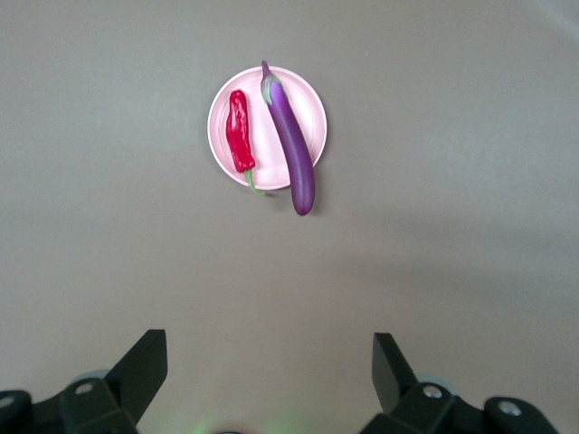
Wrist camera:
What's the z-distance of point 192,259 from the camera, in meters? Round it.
0.65 m
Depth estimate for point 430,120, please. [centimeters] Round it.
59 cm
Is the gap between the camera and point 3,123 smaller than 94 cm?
yep
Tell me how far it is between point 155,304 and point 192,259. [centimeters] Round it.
12 cm
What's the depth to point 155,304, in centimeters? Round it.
67 cm
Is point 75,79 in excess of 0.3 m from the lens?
yep
